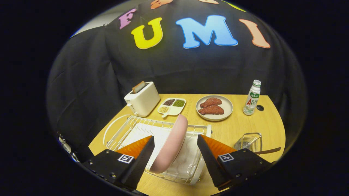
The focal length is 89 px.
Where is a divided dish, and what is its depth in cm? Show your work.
Position in the image: (172, 106)
Opposite edges: (157, 109), (185, 104)
Size in the image = √((185 − 157)² + (109 − 104)²) = 28 px
True size ≈ 18.0 cm
Depth = focal length × true size / size in the image = 89 × 18.0 / 28 = 57.2 cm
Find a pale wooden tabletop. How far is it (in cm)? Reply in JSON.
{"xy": [239, 127], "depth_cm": 30.0}
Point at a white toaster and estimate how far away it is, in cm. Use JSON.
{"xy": [143, 100], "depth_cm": 49.8}
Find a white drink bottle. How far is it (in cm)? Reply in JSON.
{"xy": [252, 98], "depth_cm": 28.7}
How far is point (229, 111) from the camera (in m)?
0.39
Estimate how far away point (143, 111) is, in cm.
50.3
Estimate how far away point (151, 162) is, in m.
0.24
